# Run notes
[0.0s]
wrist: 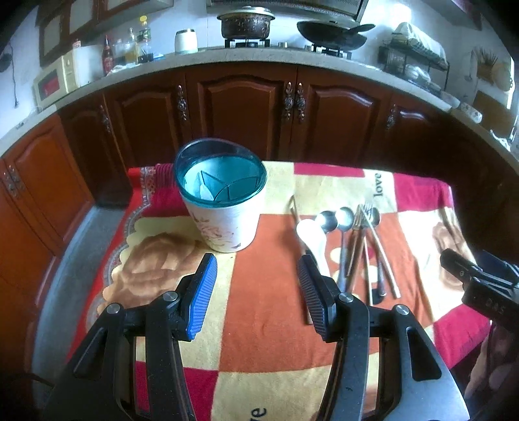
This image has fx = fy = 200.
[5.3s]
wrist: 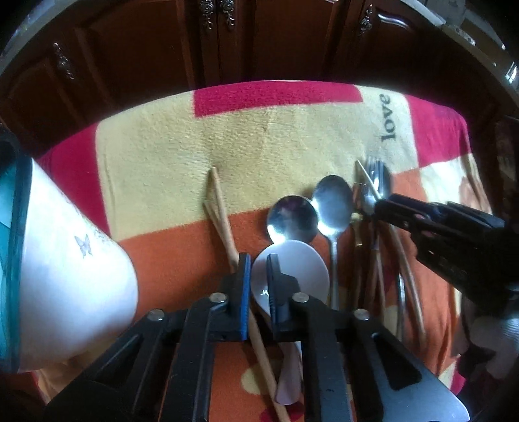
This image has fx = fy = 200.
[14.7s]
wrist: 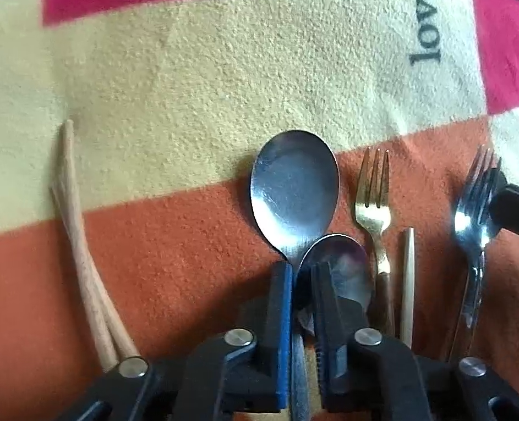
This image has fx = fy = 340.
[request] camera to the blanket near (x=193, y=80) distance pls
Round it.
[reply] 13 centimeters
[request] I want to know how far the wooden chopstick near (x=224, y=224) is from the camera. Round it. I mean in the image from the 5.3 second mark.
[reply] 14 centimeters
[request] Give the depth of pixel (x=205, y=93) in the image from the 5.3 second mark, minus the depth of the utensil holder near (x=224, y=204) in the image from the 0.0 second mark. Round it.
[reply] -8 centimeters
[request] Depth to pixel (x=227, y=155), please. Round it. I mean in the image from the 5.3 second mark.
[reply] 15 centimeters
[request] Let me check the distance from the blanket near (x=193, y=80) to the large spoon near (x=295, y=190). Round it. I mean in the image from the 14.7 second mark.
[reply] 6 centimeters
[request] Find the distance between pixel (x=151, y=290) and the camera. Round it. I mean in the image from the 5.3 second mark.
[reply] 13 centimeters
